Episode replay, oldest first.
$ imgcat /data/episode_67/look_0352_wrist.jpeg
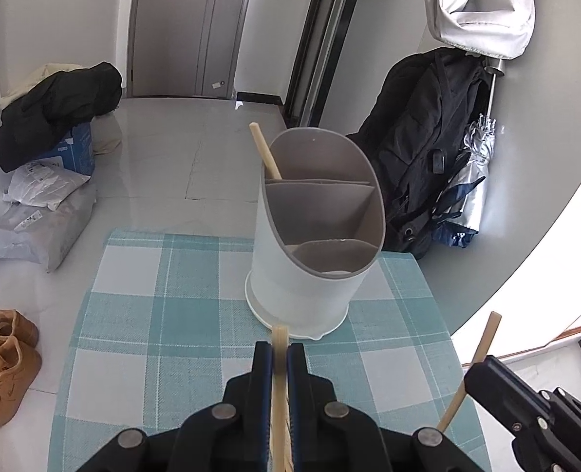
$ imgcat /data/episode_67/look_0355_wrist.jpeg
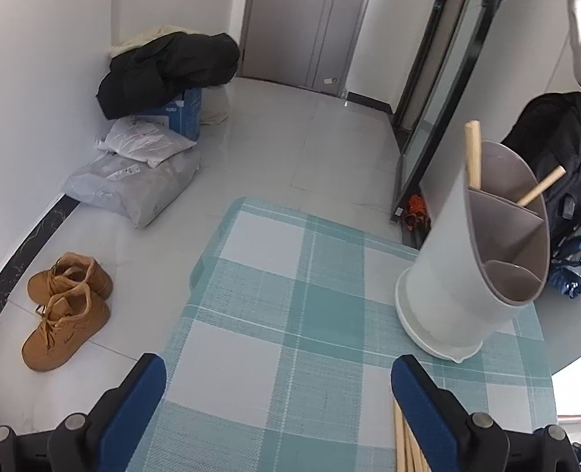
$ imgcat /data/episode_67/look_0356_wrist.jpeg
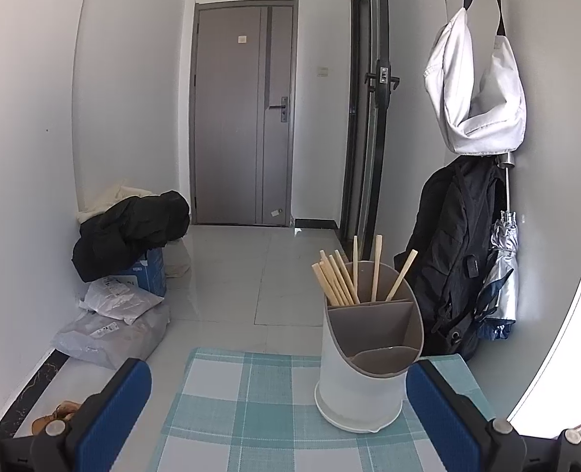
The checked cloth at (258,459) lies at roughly 25 cm from the camera.
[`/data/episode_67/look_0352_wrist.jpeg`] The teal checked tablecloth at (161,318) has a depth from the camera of 28 cm.
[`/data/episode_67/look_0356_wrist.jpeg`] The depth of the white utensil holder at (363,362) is 28 cm.
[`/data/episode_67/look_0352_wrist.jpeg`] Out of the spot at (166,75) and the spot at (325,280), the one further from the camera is the spot at (166,75).
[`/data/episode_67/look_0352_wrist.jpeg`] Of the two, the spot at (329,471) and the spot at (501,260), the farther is the spot at (501,260).
